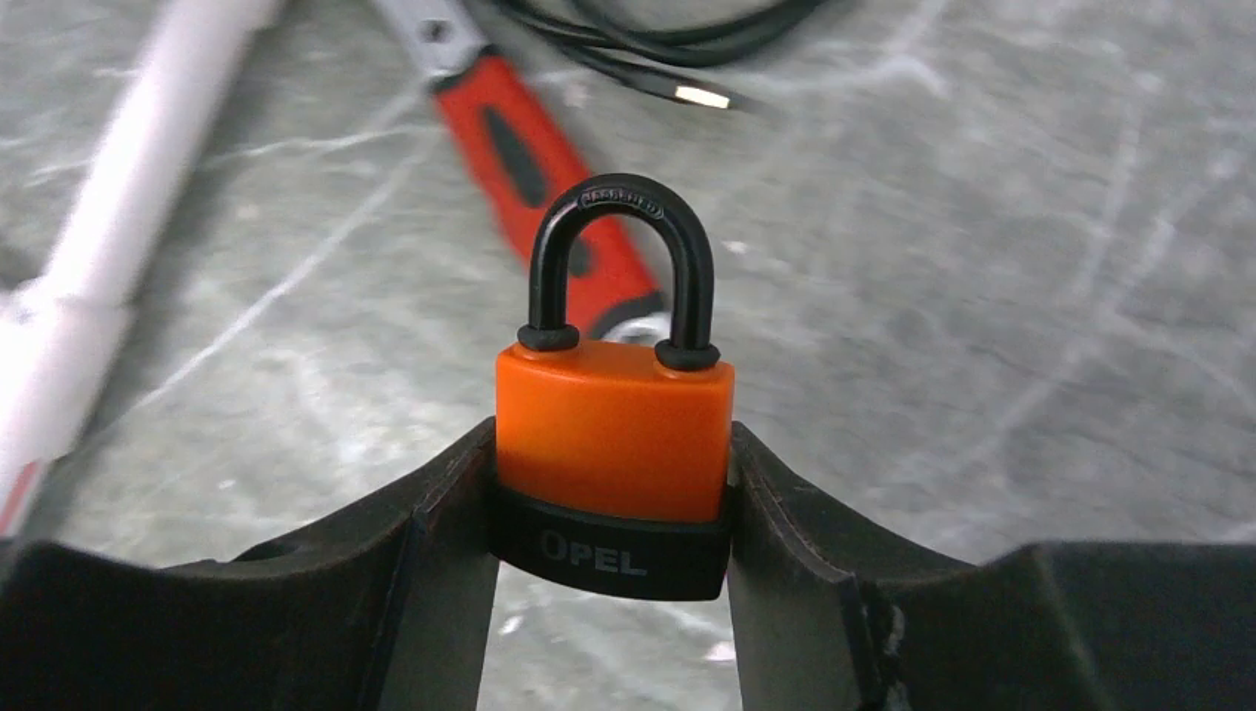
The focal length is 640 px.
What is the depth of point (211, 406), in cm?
25.5
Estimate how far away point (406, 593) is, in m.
0.085
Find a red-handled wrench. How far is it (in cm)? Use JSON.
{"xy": [525, 163], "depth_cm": 21.0}
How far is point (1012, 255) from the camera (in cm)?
19.4
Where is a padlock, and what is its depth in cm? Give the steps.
Position in the image: (612, 492)
Edges: (606, 592), (629, 175)
Apparent size = √((629 − 606)² + (592 − 175)²) = 418 px
Physical size ≈ 7.5 cm
Distance = focal length × physical size ÷ apparent size = 640 × 7.5 ÷ 418 = 11.5 cm
